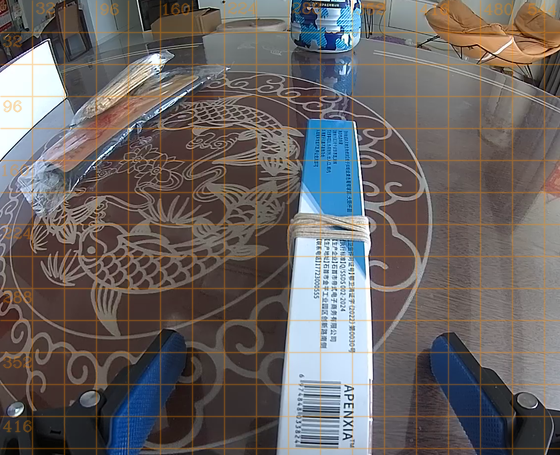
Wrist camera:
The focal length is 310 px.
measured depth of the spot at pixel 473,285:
12.4 cm
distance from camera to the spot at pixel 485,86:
28.6 cm
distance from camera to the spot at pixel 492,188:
16.7 cm
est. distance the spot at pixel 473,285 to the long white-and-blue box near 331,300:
9.0 cm
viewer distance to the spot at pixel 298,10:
29.6 cm
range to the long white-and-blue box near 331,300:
8.0 cm
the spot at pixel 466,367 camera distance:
7.4 cm
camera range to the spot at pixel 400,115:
22.5 cm
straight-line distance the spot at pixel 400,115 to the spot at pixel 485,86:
18.4 cm
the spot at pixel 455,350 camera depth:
8.5 cm
